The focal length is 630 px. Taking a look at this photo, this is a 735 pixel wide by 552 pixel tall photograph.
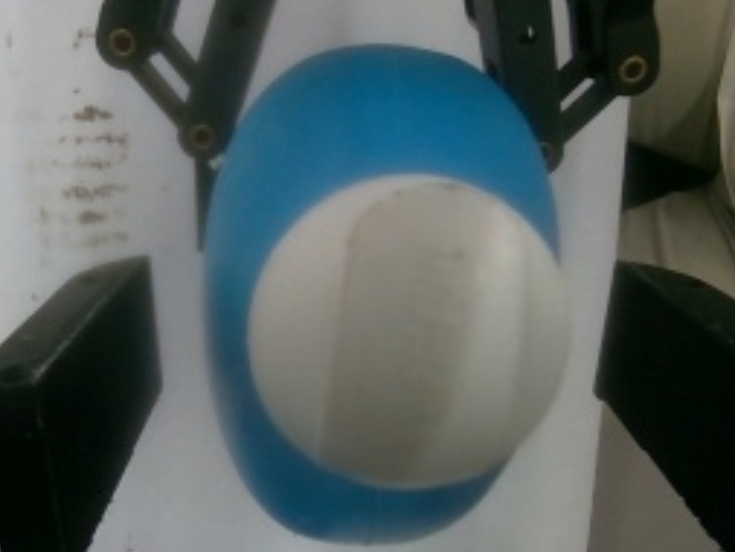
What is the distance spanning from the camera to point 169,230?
10.88 inches

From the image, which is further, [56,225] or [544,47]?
[56,225]

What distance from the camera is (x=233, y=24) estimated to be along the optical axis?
4.74 inches

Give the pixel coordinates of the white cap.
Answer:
(408, 329)

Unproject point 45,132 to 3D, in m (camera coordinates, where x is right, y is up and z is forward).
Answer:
(-0.142, 0.063, 0.266)

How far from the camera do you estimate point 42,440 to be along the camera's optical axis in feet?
0.22

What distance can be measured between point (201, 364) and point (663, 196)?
15.35 inches

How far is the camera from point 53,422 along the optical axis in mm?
69

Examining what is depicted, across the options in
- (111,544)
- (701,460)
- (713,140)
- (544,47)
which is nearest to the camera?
(701,460)

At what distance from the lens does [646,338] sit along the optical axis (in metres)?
0.10

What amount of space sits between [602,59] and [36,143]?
23.8 cm

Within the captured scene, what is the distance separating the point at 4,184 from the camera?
26.7 cm

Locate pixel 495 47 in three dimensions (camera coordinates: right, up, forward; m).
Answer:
(0.024, 0.044, 0.123)

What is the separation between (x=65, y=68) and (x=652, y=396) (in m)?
0.27

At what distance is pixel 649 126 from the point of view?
1.574 feet

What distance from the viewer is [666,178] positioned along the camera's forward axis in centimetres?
51.6

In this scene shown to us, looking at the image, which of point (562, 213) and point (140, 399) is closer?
point (140, 399)
